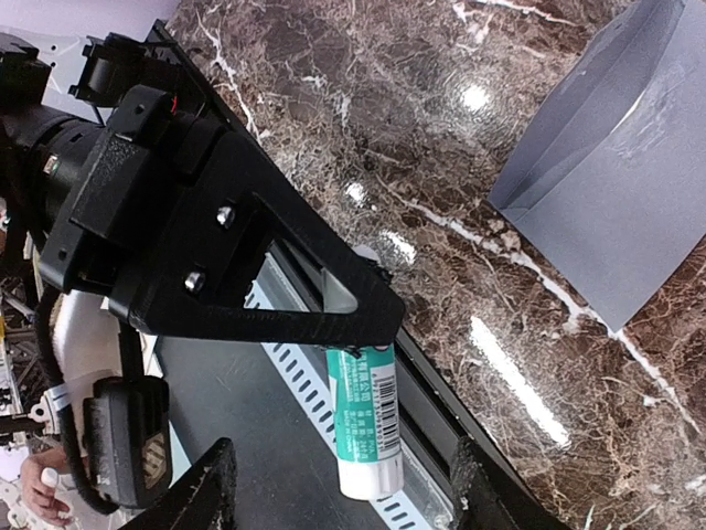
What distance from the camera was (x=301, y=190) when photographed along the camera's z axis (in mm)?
320

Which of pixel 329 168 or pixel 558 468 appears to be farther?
pixel 329 168

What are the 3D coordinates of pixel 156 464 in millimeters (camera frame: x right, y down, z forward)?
(-73, 77, 121)

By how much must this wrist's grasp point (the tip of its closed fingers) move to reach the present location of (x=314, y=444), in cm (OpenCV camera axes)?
(-2.6, 10.8, 22.0)

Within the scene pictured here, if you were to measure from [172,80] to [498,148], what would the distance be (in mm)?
406

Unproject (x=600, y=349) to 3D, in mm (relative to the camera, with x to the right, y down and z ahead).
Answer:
(157, 51, 190)

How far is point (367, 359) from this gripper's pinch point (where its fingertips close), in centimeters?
3.4

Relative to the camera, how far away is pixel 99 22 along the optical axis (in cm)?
44.6

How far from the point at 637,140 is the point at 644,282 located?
0.08 meters

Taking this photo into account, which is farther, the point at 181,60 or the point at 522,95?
the point at 181,60

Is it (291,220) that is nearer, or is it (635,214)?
(291,220)

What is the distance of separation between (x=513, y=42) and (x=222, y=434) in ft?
1.54

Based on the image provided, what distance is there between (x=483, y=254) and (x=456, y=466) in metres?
0.17

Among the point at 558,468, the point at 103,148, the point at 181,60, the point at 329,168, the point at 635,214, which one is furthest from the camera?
the point at 181,60

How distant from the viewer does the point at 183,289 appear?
101 millimetres

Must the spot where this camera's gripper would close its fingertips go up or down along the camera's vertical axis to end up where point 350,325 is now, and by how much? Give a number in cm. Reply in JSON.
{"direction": "up", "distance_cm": 3.4}

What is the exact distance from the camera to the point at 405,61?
10.26 inches

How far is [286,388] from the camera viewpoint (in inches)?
13.03

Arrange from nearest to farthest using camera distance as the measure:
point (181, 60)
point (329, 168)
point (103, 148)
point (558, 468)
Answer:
point (103, 148)
point (558, 468)
point (329, 168)
point (181, 60)

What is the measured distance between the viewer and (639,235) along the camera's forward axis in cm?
17.5

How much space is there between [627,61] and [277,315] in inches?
9.99

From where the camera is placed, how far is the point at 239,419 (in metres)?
0.37

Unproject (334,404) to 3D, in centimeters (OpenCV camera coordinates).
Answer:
(-0.3, 4.7, 12.3)

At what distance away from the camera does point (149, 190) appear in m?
0.09

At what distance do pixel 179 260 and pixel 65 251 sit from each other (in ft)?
0.11

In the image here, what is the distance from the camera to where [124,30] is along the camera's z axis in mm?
489

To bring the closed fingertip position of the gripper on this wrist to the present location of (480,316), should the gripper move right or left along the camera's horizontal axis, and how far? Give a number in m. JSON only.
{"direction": "right", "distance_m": 0.090}
